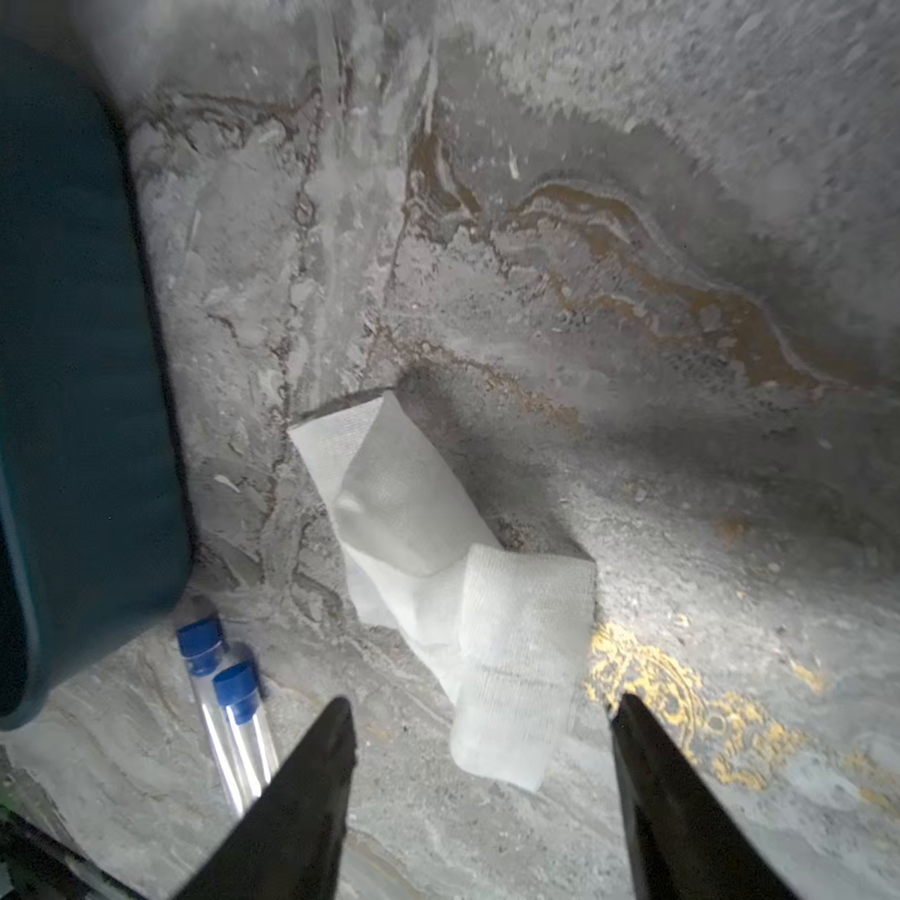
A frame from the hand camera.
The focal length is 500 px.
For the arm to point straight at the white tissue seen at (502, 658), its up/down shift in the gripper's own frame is 3 centimeters down.
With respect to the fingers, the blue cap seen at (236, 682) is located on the left.
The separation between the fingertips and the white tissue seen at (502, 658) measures 5 centimeters.
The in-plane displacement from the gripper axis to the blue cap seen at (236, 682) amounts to 11 centimeters left and 9 centimeters down.
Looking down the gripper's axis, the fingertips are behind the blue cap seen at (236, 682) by 8 centimeters.
